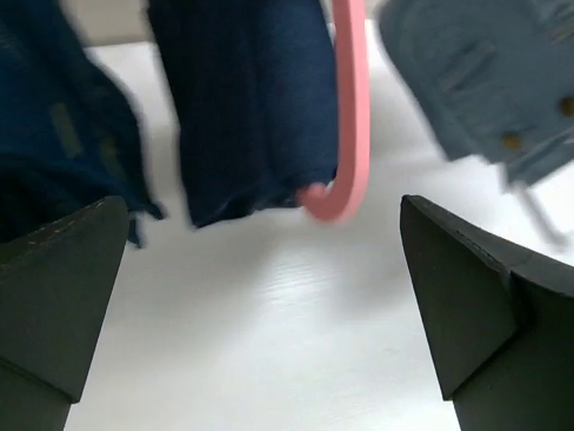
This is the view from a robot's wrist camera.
What lateral correction lines the TCP up with the denim near (234, 8) (cm)? Positive means left.
Answer: +2.1
Tell me how much farther the gripper must advance to line up with the denim near (234, 8). Use cm.
Answer: 17.2
